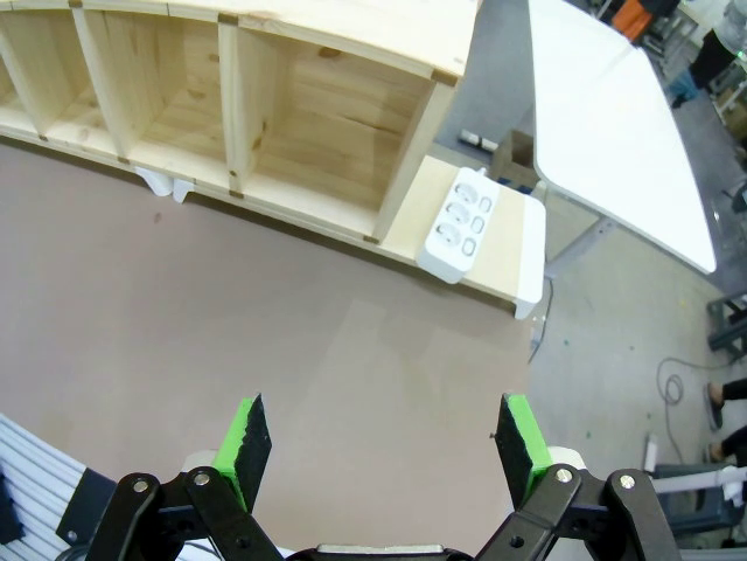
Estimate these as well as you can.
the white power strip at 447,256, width About 6.9 centimetres.
